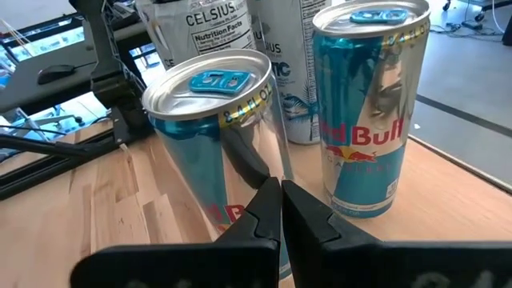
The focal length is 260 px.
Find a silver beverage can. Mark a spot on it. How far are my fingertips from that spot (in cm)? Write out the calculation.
Where the fingertips would meet: pixel (286, 188), depth ≈ 10.9 cm
Silver beverage can: pixel (205, 26), depth ≈ 14.4 cm
Ahead = object depth − fingertip depth = 14.4 − 10.9 = 3.5 cm
Right of the fingertips ≈ -4.2 cm
Down from the fingertips ≈ -8.4 cm
Straight-line distance = √(ahead² + right² + down²) = √(3.5² + (-4.2)² + (-8.4)²) = 10.0 cm
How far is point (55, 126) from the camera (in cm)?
264.6
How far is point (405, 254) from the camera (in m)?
0.035
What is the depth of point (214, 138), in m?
0.095
